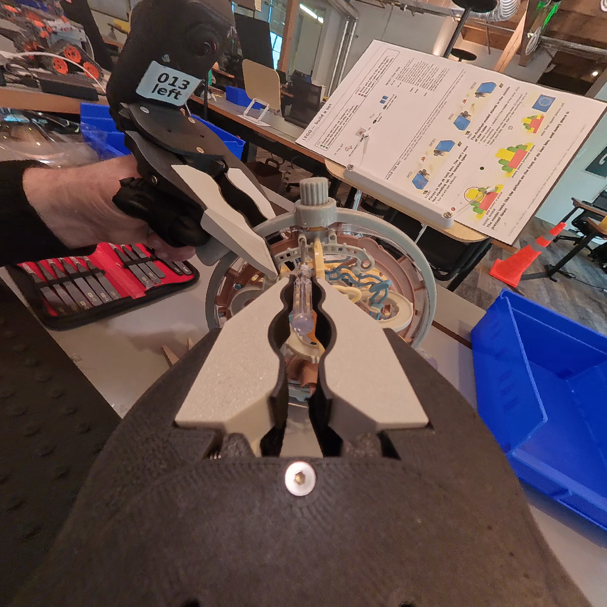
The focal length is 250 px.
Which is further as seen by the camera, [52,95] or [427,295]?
[52,95]

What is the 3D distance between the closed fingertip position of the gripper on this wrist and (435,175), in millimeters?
429

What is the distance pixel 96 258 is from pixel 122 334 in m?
0.146

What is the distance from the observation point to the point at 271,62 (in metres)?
1.714

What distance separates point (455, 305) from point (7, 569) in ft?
2.224

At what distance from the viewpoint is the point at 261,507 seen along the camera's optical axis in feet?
0.149

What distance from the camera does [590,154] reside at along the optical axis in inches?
191.54

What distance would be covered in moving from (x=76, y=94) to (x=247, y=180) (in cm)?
70.3

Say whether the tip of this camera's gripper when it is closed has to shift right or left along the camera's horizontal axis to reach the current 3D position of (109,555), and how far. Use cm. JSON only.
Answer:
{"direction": "left", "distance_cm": 3.1}

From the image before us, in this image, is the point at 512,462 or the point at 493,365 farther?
the point at 493,365

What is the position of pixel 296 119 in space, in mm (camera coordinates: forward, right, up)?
(3742, -109, 2710)

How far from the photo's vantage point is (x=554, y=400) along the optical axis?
0.423 metres

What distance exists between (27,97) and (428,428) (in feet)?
2.932

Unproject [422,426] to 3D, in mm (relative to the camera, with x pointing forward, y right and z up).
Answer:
(63, 30, -31)

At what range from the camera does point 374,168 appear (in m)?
0.474

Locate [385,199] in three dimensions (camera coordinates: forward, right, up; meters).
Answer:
(0.460, 0.149, 0.188)

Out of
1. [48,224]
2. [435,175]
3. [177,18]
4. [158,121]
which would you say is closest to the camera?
[177,18]

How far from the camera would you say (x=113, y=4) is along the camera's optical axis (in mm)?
4294

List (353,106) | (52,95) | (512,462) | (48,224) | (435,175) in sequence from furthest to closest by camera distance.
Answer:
(52,95), (353,106), (435,175), (512,462), (48,224)

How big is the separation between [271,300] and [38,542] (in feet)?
0.710

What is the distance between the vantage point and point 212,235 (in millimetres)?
180

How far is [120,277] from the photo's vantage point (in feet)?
1.157

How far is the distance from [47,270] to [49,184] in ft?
0.613

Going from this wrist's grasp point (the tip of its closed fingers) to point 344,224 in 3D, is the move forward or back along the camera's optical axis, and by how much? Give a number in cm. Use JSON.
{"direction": "forward", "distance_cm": 4.1}

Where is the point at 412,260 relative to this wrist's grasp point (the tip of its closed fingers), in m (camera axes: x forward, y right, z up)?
(0.050, 0.086, 0.020)

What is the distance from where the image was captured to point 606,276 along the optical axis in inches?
159.75

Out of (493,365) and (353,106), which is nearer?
(493,365)
